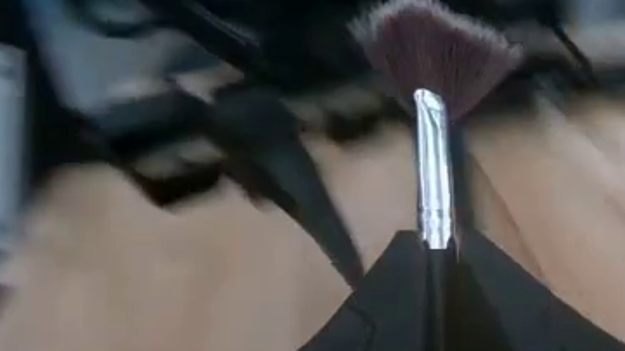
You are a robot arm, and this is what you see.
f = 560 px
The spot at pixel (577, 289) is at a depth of 287 mm.
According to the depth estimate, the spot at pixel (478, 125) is 461 mm from the camera.
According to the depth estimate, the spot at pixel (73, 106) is 485 mm from the camera.
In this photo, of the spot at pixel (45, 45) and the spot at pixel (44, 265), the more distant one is the spot at pixel (45, 45).
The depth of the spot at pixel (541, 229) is 335 mm.
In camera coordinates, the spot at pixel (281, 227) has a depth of 376 mm.
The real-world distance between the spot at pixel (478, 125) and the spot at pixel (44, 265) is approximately 333 mm.
